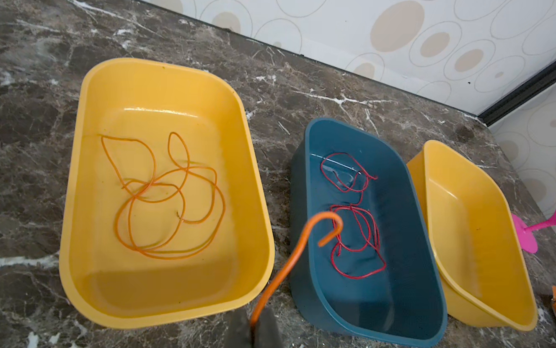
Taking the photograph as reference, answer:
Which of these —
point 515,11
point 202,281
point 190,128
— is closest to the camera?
point 202,281

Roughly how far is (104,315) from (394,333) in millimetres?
292

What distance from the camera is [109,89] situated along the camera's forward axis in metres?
0.28

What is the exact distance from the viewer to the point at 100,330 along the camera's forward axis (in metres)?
0.22

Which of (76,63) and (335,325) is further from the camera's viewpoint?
(76,63)

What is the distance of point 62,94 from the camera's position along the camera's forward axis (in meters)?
0.30

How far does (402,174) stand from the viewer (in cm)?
40.5

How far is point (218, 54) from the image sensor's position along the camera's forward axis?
1.485 ft

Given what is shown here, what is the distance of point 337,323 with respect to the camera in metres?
0.25

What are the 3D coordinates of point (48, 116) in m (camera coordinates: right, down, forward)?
(-0.246, -0.057, 0.277)

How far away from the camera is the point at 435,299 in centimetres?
31.8

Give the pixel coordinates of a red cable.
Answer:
(353, 235)

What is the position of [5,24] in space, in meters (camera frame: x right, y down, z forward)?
(-0.329, -0.168, 0.303)

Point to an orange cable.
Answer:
[296,258]

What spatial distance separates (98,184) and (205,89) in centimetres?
15.4

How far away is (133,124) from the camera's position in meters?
0.31

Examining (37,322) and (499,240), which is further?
(499,240)

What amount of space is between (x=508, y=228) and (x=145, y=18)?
0.62m

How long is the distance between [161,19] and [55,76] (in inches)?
7.69
